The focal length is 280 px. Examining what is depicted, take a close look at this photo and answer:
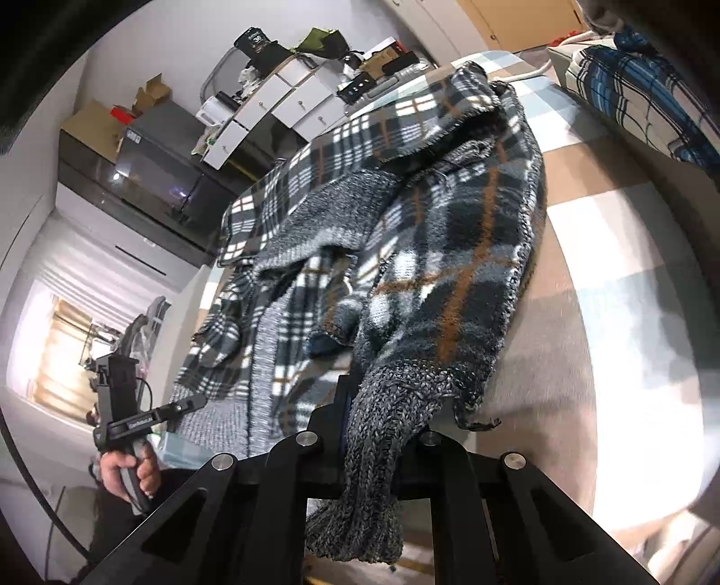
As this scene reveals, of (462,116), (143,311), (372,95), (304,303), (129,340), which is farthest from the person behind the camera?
(143,311)

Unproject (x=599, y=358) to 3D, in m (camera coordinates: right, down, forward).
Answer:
(0.106, 0.022, 0.092)

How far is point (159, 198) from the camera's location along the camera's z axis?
1.603 m

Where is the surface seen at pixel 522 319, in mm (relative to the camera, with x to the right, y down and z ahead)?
(80, 4, 126)

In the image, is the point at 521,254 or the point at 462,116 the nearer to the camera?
the point at 521,254

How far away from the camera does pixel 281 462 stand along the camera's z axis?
0.220ft

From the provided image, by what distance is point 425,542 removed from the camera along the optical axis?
0.329 feet

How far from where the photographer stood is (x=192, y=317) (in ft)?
1.625

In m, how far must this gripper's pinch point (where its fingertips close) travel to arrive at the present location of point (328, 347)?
0.068

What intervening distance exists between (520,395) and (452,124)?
0.622ft

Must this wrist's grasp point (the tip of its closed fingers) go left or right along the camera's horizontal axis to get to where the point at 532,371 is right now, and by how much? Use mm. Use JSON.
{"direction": "right", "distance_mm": 77}

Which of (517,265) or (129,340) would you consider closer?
(517,265)

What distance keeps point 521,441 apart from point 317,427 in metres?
0.089

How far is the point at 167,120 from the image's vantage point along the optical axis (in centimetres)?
123.1

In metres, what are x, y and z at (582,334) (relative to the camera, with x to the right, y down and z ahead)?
(0.103, 0.011, 0.102)

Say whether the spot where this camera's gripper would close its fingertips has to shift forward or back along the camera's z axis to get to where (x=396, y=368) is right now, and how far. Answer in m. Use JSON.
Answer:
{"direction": "back", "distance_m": 0.035}

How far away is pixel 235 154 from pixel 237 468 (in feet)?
6.721

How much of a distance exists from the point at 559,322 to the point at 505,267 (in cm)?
4.3

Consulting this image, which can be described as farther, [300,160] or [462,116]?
[300,160]

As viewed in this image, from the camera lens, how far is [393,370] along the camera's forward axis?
0.307ft

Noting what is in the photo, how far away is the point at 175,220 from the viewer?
1898 mm

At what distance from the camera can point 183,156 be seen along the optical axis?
4.421 ft

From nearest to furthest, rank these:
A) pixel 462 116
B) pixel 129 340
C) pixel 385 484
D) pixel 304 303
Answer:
1. pixel 385 484
2. pixel 462 116
3. pixel 304 303
4. pixel 129 340

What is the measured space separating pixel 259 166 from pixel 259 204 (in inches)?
70.84

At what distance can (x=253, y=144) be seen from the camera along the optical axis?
1.656 m

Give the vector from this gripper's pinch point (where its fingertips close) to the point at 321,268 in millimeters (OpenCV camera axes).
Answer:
(-37, -71, 97)

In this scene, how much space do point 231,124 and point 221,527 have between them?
1.764 m
